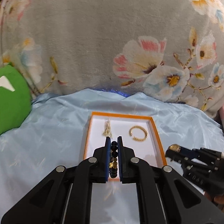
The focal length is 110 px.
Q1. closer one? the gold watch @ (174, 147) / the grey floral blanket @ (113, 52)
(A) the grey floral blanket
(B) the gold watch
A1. (B)

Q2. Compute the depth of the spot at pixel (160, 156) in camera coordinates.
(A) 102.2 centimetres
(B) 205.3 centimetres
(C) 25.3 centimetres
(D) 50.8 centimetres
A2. (C)

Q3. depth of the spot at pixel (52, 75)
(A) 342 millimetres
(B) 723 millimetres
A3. (A)

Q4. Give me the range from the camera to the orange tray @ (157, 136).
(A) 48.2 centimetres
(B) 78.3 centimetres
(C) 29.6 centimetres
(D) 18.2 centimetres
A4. (C)

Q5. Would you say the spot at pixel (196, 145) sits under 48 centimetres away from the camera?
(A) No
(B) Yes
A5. (B)

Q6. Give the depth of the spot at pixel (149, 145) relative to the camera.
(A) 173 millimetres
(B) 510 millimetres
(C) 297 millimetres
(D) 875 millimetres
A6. (C)

